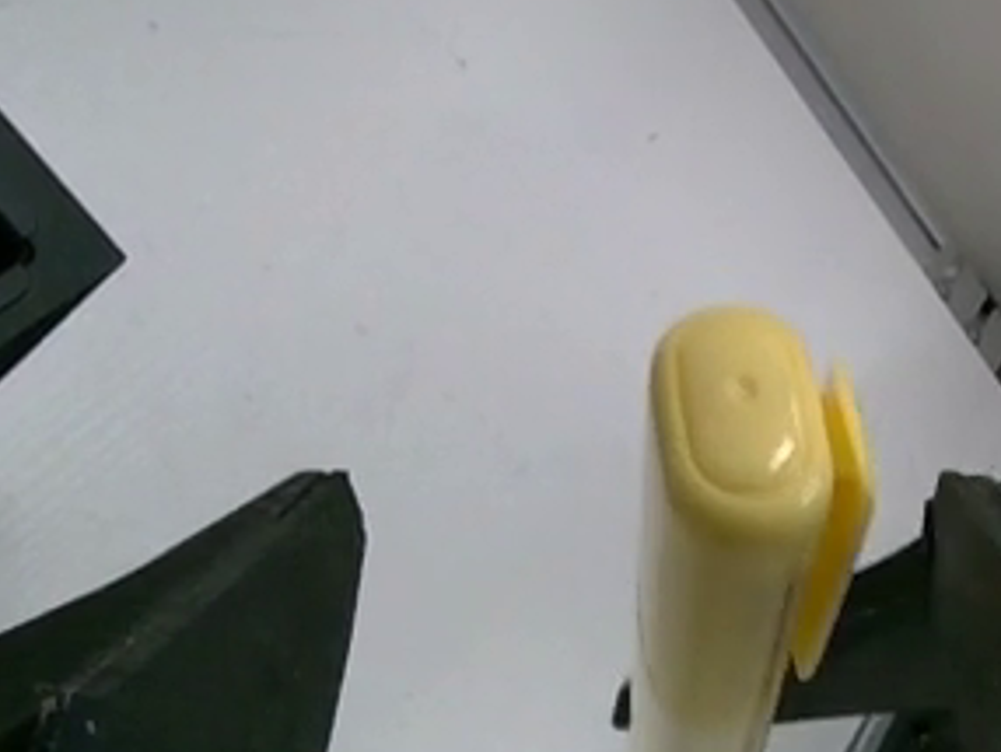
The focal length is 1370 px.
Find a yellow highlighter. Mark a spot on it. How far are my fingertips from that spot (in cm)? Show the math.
Where the fingertips would meet: at (641, 497), depth ≈ 14.9 cm
Yellow highlighter: at (761, 470), depth ≈ 10.8 cm
Ahead = object depth - fingertip depth = 10.8 - 14.9 = -4.1 cm
Right of the fingertips ≈ 1.1 cm
Down from the fingertips ≈ -0.7 cm
Total distance = √(ahead² + right² + down²) = √((-4.1)² + 1.1² + (-0.7)²) = 4.3 cm
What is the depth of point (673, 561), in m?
0.116
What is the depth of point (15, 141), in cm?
26.8
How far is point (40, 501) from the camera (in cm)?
37.5
